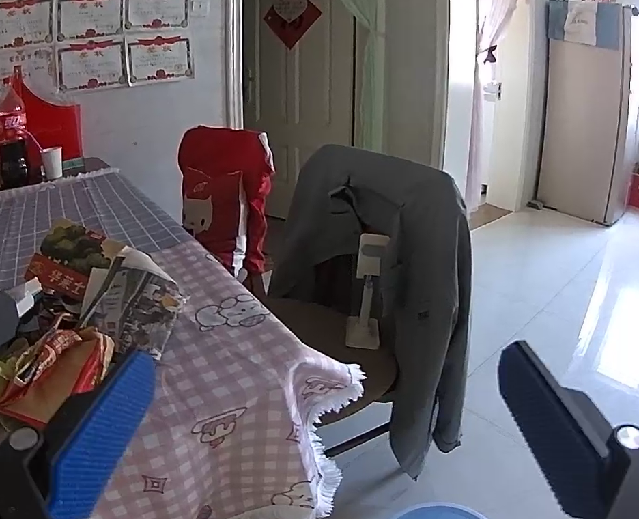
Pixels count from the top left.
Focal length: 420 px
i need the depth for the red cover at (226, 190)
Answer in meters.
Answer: 1.168 meters.
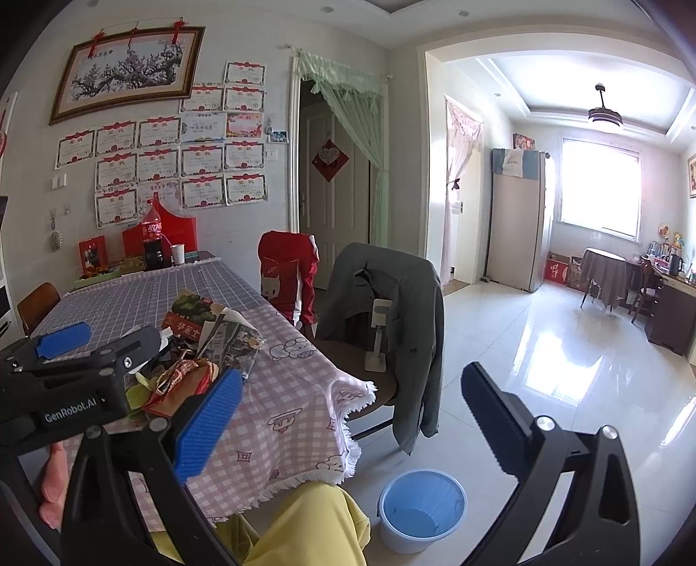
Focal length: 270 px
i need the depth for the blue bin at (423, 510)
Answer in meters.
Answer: 0.649 meters.
